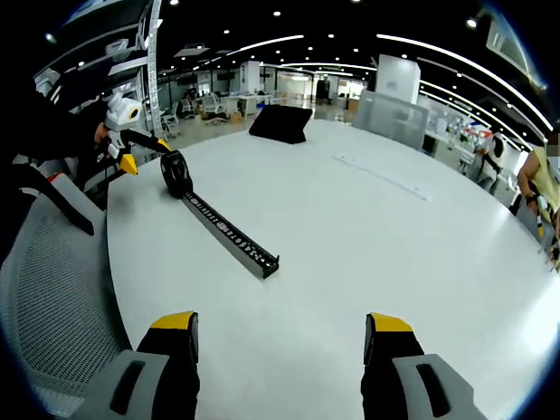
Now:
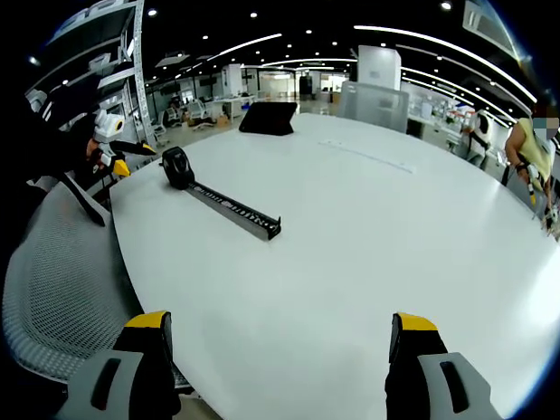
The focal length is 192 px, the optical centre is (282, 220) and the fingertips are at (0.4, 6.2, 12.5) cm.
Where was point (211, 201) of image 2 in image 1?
[206, 220]
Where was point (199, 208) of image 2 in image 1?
[194, 225]
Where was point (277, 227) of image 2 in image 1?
[274, 265]
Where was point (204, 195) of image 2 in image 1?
[200, 212]
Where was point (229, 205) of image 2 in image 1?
[224, 229]
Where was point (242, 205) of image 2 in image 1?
[238, 232]
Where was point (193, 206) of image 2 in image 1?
[188, 222]
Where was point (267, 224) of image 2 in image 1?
[263, 261]
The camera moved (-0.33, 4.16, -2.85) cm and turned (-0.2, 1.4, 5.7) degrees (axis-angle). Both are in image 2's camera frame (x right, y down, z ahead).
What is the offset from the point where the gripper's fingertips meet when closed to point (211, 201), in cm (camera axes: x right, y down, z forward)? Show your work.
In image 1: (206, 220)
Lens distortion: small
Without the rotation = (206, 220) rotated by (0.2, -1.4, -5.7) degrees = (201, 227)
Shift in y = 227 - 201 = 26 px
Pixels from centre = 227 - 220 = 7 px
Depth = (focal length * move down - pixels from centre * move ahead) / shift = (192 * 4.16 - 7 * (-2.85)) / 26 = (798.72 - (-19.95)) / 26 = 818.67 / 26 = 31.5 cm
Right of the camera ≈ -12.2 cm
Down from the camera ≈ -3.3 cm
From the fingertips = (right, down, depth) - fingertips = (-12.2, -3.3, 31.5) - (0.4, 6.2, 12.5) = (-12.6, -9.5, 19.0) cm
Is that point where the fingertips would close? no
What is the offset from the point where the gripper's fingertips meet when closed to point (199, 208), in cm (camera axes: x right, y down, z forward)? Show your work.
In image 1: (194, 225)
Lens distortion: too large to triangulate
Depth ≈ 30.5 cm
Right of the camera ≈ -14.0 cm
Down from the camera ≈ -2.0 cm
From the fingertips = (right, down, depth) - fingertips = (-14.0, -2.0, 30.5) - (0.4, 6.2, 12.5) = (-14.4, -8.2, 18.0) cm
Is that point where the fingertips would close? no
